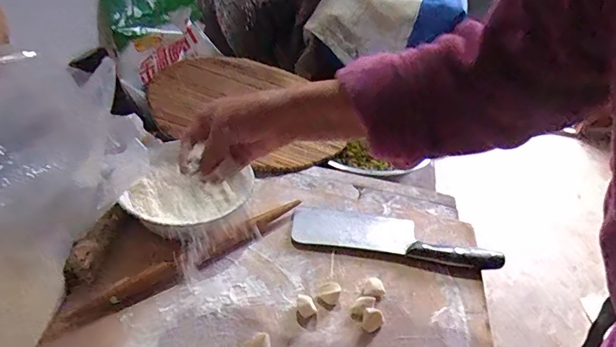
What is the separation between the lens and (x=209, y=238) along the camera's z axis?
0.549 metres

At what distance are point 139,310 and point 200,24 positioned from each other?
2.331 feet

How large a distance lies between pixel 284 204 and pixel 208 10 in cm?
68.1

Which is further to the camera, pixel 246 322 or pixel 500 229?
pixel 500 229

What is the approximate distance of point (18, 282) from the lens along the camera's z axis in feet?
1.400

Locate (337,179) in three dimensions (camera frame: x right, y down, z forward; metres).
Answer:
(0.051, 0.010, 0.763)

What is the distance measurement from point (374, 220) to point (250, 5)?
93.1 cm

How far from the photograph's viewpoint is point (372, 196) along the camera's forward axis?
28.72 inches

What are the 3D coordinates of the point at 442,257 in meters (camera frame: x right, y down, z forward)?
(0.179, 0.113, 0.585)

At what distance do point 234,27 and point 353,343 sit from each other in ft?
3.374

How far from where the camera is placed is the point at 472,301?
1.802 ft

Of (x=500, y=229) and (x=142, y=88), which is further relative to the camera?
(x=500, y=229)

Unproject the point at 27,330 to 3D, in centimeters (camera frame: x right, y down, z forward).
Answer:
(-26.7, 14.9, 41.6)

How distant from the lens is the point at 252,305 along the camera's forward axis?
510 millimetres

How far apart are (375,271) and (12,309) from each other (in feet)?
1.318

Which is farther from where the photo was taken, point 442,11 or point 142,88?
point 442,11

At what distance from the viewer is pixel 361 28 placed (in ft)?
3.619

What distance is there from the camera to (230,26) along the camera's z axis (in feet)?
4.081

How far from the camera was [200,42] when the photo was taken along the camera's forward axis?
1010 millimetres

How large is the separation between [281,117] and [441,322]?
1.014 feet

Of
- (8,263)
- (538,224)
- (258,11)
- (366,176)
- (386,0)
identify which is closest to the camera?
(8,263)

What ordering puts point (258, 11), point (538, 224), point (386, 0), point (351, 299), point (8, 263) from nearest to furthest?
point (8, 263) < point (351, 299) < point (386, 0) < point (258, 11) < point (538, 224)

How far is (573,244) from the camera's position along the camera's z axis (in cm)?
165.2
